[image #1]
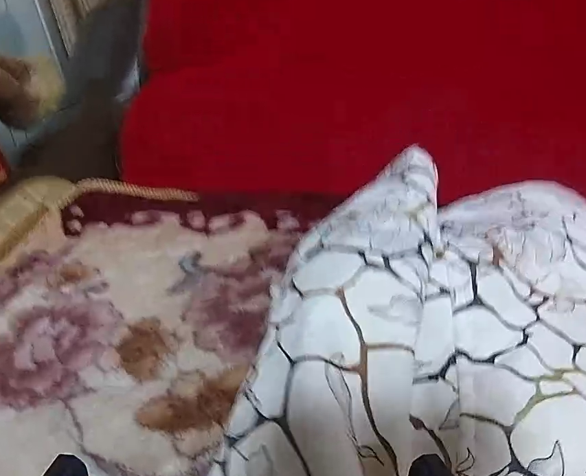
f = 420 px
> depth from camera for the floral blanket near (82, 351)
Approximately 280 mm
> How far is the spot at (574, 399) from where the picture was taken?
Approximately 131 mm
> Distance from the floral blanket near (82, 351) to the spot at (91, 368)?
Approximately 26 mm
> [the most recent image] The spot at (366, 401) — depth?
Approximately 127 mm
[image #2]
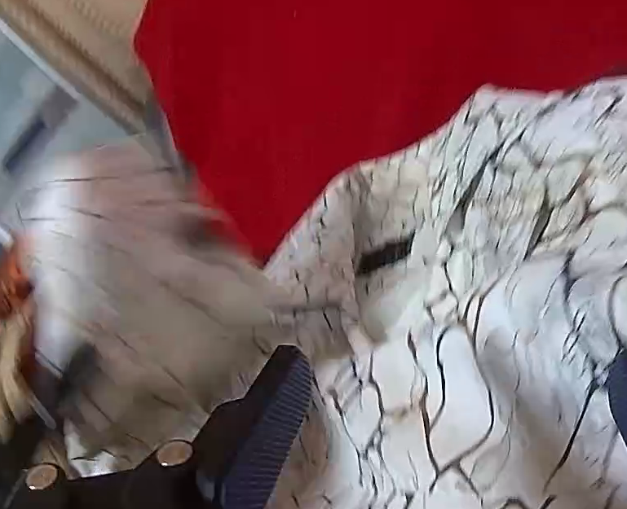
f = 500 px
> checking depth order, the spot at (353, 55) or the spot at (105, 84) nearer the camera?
The spot at (353, 55)
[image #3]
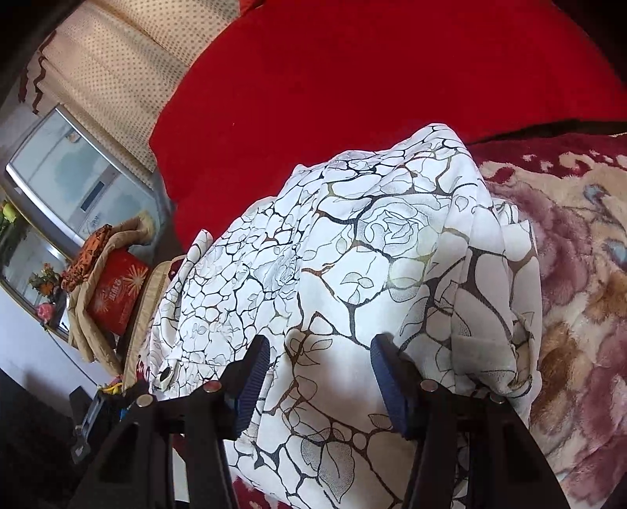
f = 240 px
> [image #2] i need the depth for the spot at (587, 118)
Approximately 170 mm
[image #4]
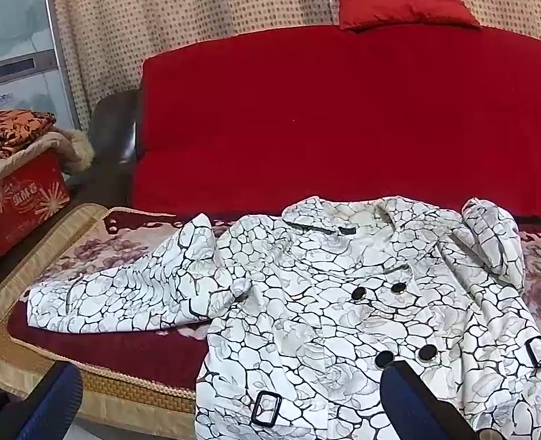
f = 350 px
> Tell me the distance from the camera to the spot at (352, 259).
Approximately 576 mm
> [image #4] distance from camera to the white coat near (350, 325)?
Approximately 447 mm
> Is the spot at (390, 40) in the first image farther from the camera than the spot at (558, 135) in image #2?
Yes
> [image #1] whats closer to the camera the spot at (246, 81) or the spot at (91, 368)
The spot at (91, 368)
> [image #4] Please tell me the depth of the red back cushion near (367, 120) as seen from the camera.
Approximately 855 mm
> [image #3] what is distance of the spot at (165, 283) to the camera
Approximately 746 mm
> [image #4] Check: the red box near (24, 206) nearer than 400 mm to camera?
No
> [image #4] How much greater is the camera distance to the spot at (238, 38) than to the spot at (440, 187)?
Approximately 232 mm
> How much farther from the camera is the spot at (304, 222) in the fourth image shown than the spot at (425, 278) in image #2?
351 mm
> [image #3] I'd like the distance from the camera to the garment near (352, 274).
Approximately 141 mm
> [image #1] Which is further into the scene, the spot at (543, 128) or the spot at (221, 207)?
The spot at (221, 207)
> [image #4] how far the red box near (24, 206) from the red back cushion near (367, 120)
Approximately 913 mm
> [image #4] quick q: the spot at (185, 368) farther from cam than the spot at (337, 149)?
No
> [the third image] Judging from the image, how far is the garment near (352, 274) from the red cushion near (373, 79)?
Approximately 352 mm
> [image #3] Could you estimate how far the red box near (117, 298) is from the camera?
Approximately 663 mm
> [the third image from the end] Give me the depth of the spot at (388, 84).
Approximately 492 mm
